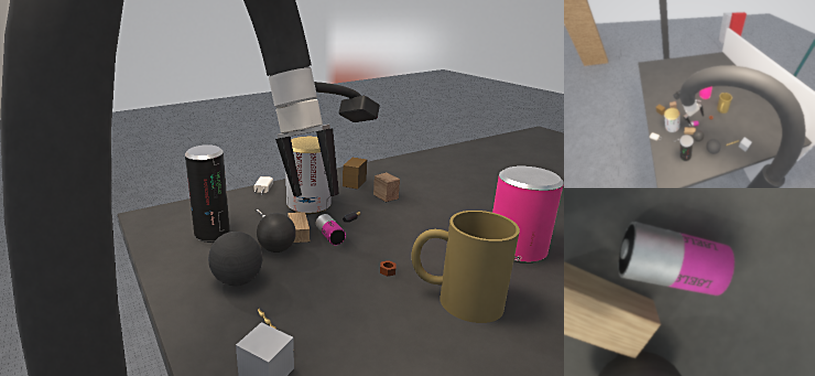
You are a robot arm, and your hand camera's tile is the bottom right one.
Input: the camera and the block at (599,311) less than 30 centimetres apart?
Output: yes
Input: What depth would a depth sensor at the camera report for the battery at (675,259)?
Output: about 15.5 centimetres
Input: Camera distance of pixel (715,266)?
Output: about 16.3 centimetres
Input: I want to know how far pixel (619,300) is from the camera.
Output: about 17.1 centimetres
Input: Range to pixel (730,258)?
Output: about 16.8 centimetres
